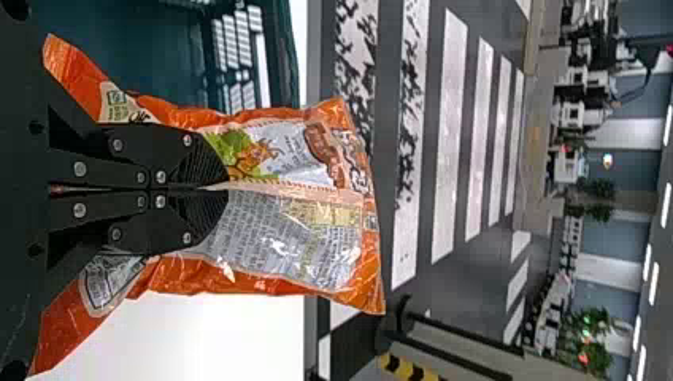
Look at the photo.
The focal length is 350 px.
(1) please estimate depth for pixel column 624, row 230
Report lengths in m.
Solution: 12.015
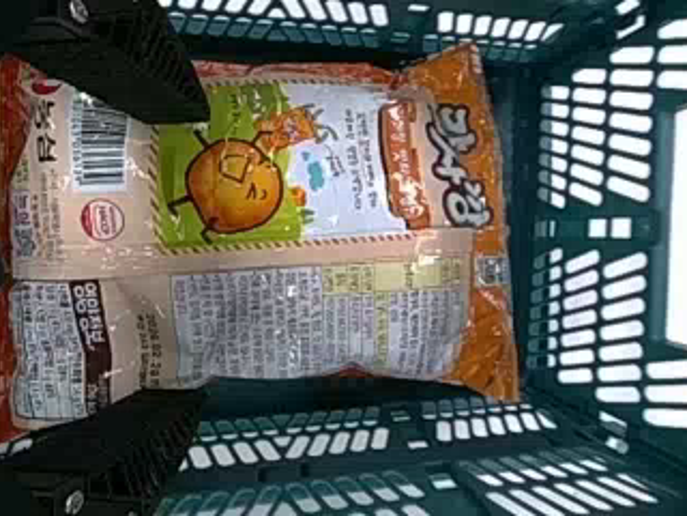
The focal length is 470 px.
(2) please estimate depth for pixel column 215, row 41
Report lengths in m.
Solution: 0.229
